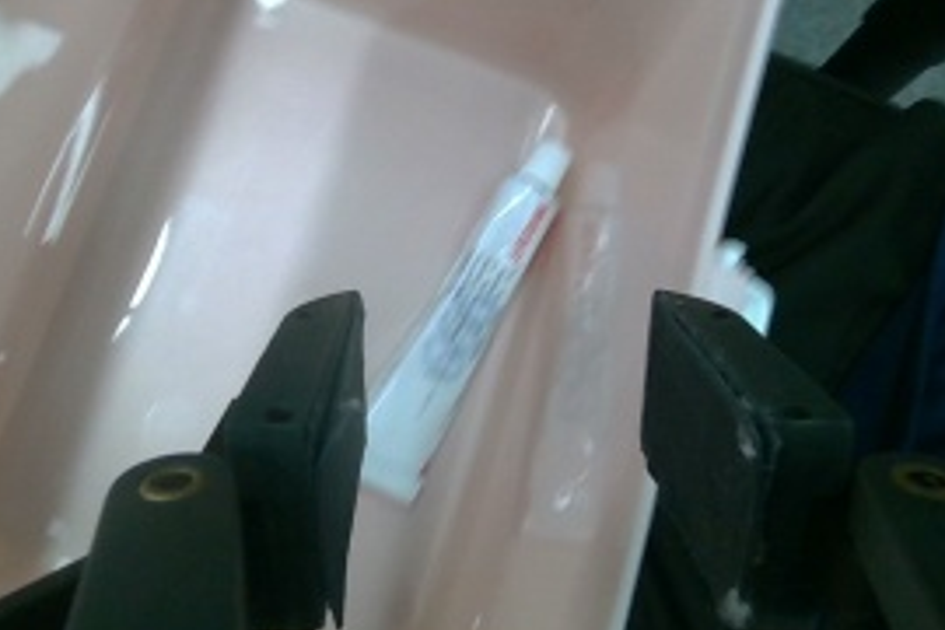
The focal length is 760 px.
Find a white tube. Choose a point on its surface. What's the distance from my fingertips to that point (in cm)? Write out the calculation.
Where the fingertips would meet: pixel (499, 355), depth ≈ 11.4 cm
White tube: pixel (411, 414), depth ≈ 25.5 cm
Forward = object depth − fingertip depth = 25.5 − 11.4 = 14.1 cm
Right of the fingertips ≈ -1.7 cm
Down from the fingertips ≈ 2.9 cm
Straight-line distance = √(forward² + right² + down²) = √(14.1² + (-1.7)² + 2.9²) = 14.5 cm
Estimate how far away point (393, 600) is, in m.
0.249
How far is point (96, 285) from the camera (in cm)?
24.3
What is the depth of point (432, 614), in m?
0.247
